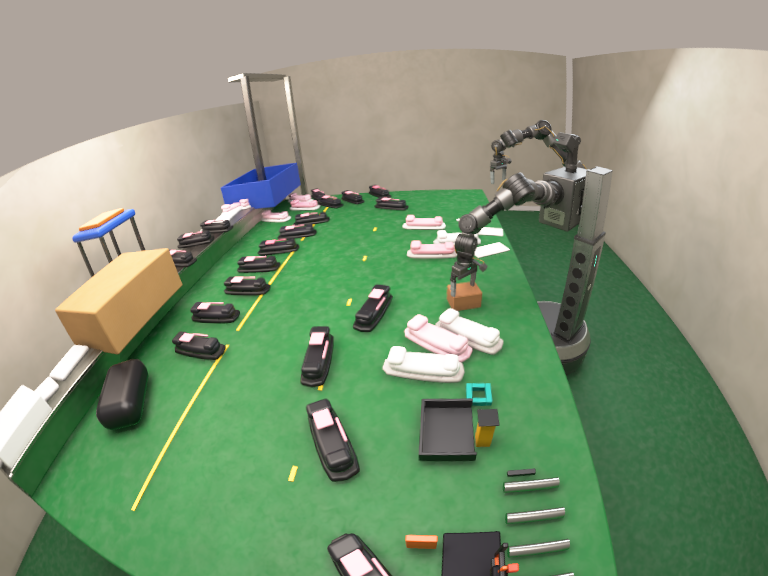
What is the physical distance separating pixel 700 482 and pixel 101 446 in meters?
2.804

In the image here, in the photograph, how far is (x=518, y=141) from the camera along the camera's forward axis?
5.475 feet

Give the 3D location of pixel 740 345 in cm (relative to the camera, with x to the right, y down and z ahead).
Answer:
(232.6, 37.5, 131.8)

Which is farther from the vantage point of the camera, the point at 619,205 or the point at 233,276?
the point at 619,205

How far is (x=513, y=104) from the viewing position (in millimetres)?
3799

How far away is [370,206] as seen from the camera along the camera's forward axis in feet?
8.824

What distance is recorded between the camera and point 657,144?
214.2 centimetres

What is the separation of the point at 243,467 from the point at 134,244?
7.542ft

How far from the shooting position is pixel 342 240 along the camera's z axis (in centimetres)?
215.5

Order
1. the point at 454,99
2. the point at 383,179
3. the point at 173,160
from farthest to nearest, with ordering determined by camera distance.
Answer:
the point at 383,179 → the point at 454,99 → the point at 173,160

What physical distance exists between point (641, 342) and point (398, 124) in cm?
377.3

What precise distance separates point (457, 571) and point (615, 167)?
3.919 metres

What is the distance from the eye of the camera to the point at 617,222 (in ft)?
10.137

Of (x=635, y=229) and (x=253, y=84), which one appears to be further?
(x=253, y=84)

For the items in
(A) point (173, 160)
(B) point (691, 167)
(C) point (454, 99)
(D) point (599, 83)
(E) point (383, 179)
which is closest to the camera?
(B) point (691, 167)

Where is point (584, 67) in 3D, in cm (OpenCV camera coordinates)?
(255.8, -281.4, 317.3)

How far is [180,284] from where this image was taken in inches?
60.28

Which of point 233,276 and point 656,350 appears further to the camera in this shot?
point 656,350

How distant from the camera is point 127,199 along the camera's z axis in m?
2.115

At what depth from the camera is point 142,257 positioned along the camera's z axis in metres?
1.382

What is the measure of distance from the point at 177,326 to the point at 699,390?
10.576 ft

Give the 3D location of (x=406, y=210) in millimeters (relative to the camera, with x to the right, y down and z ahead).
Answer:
(171, -588, 2535)

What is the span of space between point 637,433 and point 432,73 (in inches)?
170.27
